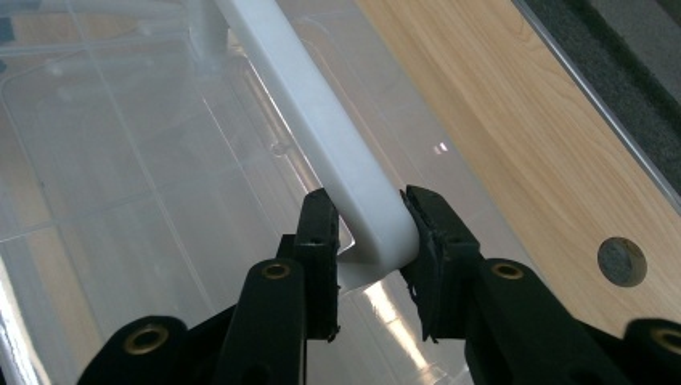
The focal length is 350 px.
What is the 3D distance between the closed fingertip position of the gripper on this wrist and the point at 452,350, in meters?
0.26

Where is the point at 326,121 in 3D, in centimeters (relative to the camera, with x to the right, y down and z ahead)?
(-0.4, -2.1, 10.2)

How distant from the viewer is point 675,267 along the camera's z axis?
0.34 meters

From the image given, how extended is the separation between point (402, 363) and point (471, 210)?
0.16 m

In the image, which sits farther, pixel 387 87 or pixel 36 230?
pixel 387 87

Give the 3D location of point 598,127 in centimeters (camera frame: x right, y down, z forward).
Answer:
(28.2, -7.2, 37.6)

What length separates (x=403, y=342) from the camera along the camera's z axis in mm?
315

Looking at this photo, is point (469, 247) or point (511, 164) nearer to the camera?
point (469, 247)

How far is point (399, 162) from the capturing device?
1.170 ft

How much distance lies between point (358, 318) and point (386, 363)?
1.79 inches

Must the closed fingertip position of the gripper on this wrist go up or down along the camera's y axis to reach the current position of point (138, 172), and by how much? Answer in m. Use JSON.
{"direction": "up", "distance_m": 0.026}

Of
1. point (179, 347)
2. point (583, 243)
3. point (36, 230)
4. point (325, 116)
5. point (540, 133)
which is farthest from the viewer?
point (540, 133)

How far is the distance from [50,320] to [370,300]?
9.93 inches

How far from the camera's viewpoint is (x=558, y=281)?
1.100 feet

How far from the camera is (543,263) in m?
0.34

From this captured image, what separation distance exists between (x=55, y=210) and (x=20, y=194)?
31mm

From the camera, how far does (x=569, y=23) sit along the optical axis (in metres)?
1.11

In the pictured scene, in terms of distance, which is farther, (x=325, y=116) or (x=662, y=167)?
(x=662, y=167)

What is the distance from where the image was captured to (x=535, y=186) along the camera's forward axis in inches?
14.05

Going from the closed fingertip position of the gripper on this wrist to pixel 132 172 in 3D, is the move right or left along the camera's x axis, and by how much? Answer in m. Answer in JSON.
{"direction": "left", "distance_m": 0.187}

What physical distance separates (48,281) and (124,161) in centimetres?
10.8

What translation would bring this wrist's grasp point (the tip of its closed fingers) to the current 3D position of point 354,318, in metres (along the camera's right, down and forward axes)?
(0.005, 0.106, 0.205)

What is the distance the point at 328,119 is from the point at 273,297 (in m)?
0.06

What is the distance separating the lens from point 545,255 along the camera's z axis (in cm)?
34.1

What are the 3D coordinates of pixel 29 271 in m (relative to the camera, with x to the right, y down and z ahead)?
(-0.236, 0.060, 0.264)

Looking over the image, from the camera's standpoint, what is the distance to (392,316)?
32.0 centimetres

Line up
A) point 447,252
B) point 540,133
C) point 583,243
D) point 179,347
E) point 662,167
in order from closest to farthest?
point 179,347, point 447,252, point 583,243, point 540,133, point 662,167
